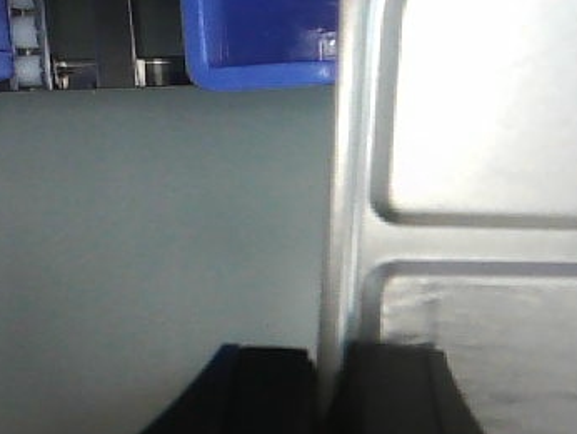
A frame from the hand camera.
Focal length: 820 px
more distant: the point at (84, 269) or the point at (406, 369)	point at (84, 269)
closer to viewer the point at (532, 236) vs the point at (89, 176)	point at (532, 236)
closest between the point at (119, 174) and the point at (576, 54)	point at (576, 54)
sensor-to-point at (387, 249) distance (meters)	0.127
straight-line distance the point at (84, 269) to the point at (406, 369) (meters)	0.869
